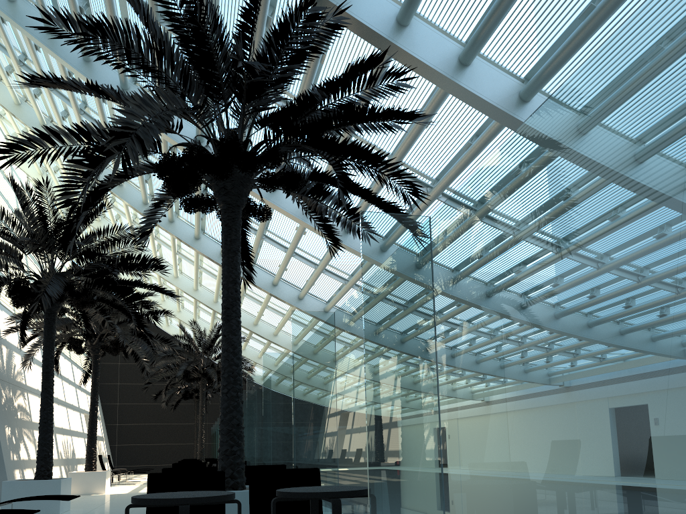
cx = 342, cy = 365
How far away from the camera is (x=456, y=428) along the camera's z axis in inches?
143

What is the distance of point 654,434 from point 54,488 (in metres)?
11.2

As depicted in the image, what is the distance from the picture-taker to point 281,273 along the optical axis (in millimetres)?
17944

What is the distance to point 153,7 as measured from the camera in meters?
9.73

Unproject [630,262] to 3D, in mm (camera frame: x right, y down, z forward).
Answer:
(1083, -391, 2203)

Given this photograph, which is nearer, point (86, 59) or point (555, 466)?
point (555, 466)

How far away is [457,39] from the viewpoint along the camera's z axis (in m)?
7.89

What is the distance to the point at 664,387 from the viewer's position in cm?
203

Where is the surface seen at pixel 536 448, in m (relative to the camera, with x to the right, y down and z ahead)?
(0.92, 0.40, 2.78)

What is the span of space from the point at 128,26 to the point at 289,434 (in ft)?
19.1

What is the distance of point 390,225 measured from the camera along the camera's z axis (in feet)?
13.1

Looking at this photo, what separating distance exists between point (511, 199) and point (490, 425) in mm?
1208

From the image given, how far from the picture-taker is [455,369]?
365cm

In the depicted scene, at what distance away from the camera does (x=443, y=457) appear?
3816 millimetres

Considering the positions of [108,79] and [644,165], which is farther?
[108,79]

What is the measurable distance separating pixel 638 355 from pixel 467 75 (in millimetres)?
6797

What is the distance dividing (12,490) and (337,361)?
768 centimetres

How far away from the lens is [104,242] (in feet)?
40.7

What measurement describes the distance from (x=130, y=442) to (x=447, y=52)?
1257 inches

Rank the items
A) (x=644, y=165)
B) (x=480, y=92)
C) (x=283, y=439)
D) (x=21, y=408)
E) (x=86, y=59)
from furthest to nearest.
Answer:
1. (x=21, y=408)
2. (x=86, y=59)
3. (x=283, y=439)
4. (x=480, y=92)
5. (x=644, y=165)

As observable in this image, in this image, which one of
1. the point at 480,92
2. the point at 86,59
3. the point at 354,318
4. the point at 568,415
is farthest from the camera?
the point at 86,59

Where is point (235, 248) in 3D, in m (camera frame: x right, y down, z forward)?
(-1.32, -1.44, 7.17)

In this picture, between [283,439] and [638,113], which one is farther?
[283,439]
